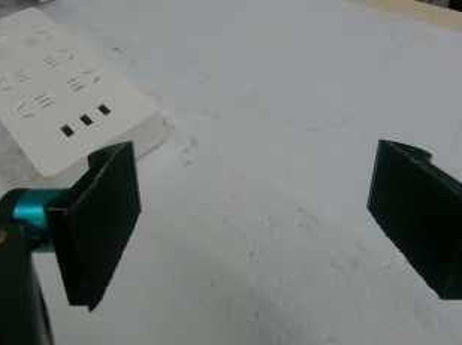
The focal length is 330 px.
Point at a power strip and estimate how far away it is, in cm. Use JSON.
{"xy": [71, 109], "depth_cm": 22.5}
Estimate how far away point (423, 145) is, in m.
0.23
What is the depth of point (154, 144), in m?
0.24
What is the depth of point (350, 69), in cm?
28.3
